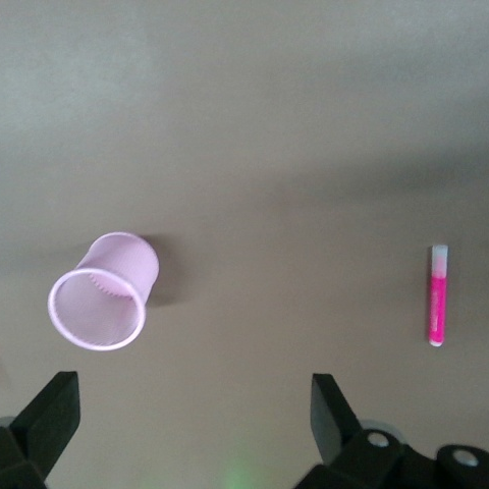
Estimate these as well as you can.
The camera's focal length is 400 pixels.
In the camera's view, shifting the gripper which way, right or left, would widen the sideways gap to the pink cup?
Right
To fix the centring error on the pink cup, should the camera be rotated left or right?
Left
